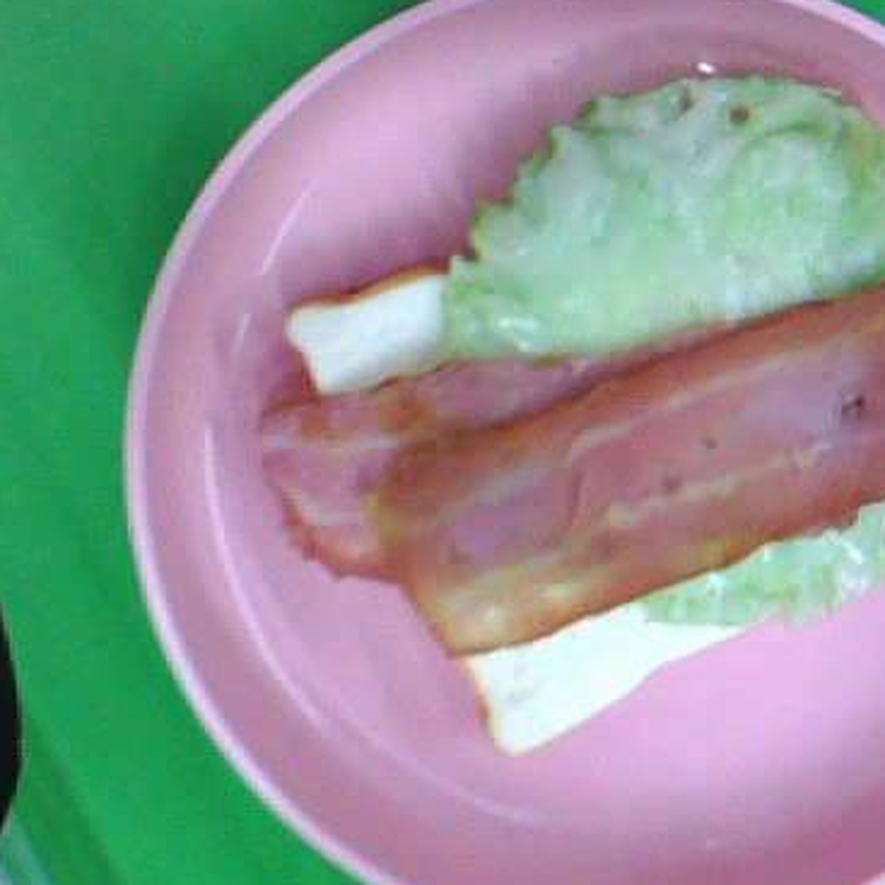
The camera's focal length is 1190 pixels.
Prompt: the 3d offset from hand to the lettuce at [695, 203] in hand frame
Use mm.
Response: Right 44mm; up 16mm; forward 134mm.

